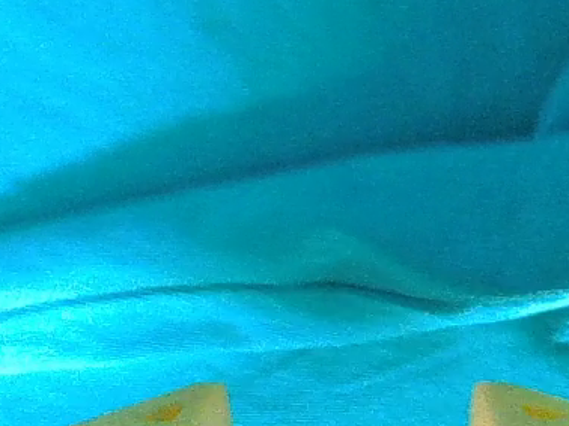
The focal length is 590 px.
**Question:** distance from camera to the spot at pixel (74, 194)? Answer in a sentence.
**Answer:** The camera is 0.132 metres from the spot at pixel (74, 194).

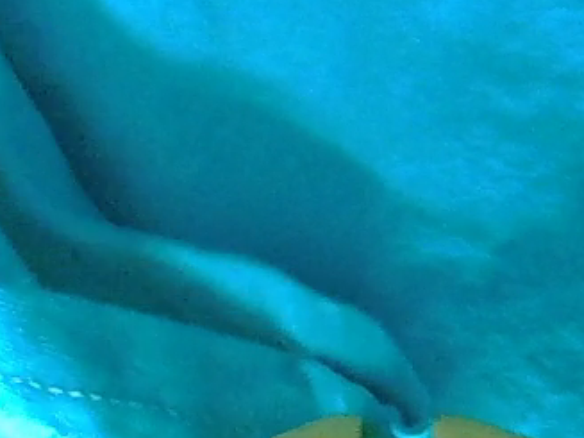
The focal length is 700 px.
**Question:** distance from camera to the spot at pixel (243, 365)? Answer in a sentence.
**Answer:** The camera is 0.121 metres from the spot at pixel (243, 365).

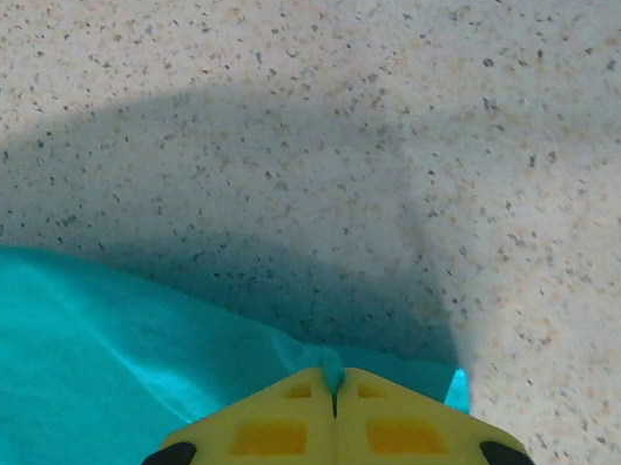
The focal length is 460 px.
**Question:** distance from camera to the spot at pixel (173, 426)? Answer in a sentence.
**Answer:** The camera is 0.194 metres from the spot at pixel (173, 426).

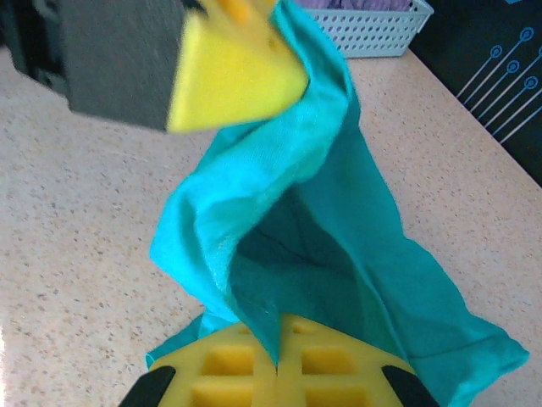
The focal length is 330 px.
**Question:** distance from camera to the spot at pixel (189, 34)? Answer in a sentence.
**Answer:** The camera is 0.069 metres from the spot at pixel (189, 34).

